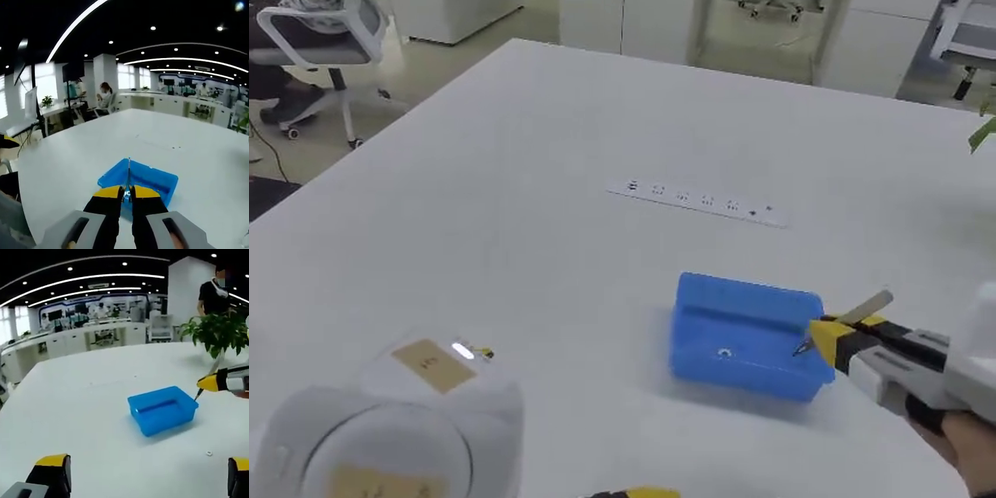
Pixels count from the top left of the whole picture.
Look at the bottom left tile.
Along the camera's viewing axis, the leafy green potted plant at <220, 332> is 52.4 cm out.
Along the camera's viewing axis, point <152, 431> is 31.8 cm out.
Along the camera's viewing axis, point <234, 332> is 51.3 cm out.
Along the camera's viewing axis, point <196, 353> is 88.7 cm out.
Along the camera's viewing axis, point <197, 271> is 223.7 cm out.
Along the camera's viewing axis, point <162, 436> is 31.6 cm out.
